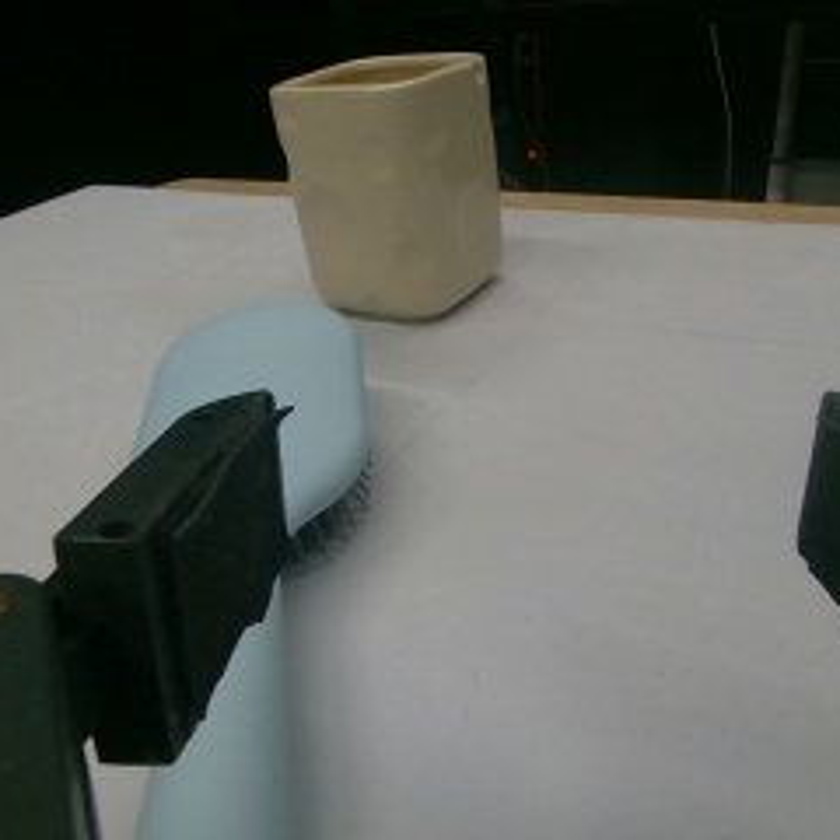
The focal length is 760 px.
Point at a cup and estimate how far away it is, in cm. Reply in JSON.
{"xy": [383, 117], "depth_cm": 30.8}
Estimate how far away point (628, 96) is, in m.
1.600
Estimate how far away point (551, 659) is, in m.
0.189
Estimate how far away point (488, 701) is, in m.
0.181
